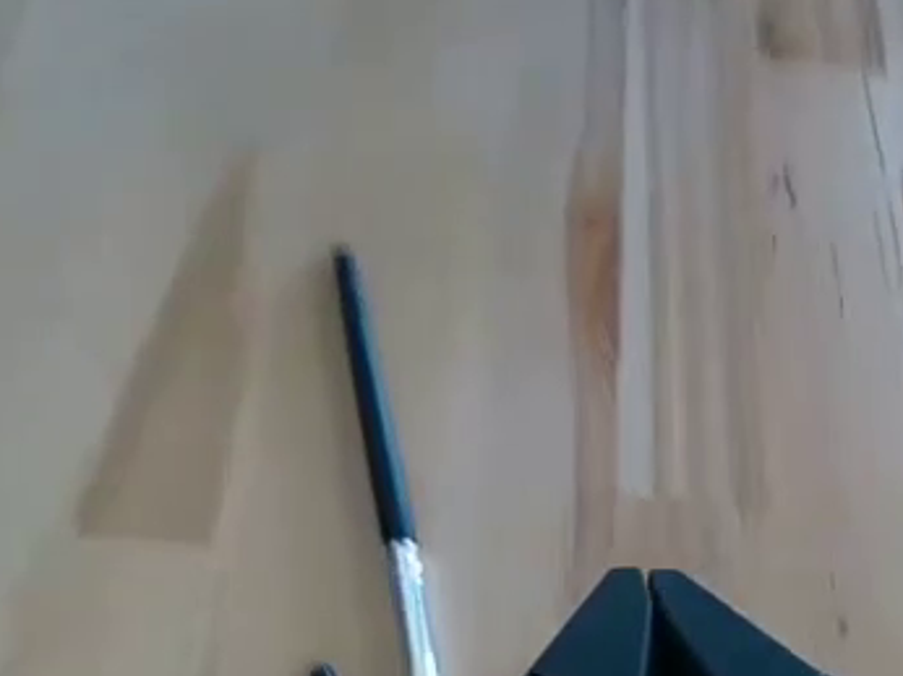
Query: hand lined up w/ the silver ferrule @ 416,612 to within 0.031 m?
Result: no
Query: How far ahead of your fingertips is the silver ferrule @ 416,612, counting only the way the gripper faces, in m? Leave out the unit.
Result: 0.072
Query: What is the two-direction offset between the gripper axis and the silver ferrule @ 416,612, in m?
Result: left by 0.047, then down by 0.046
